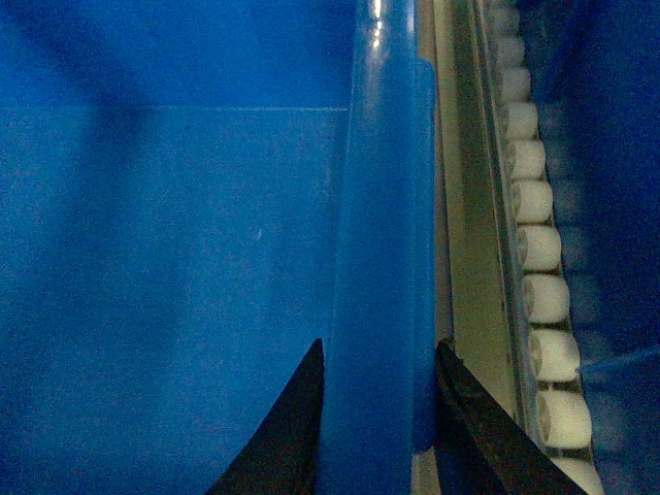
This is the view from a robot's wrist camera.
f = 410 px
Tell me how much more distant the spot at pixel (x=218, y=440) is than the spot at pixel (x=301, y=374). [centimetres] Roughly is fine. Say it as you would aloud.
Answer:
fourteen centimetres
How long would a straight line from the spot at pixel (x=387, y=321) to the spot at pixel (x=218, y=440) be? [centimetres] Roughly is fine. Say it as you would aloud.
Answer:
eighteen centimetres
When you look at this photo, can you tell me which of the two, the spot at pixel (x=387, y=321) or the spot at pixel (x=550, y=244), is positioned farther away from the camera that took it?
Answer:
the spot at pixel (x=550, y=244)
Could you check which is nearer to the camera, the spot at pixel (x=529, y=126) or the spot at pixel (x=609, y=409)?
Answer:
the spot at pixel (x=609, y=409)
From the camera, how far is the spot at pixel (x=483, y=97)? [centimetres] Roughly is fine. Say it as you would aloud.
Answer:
thirty-four centimetres
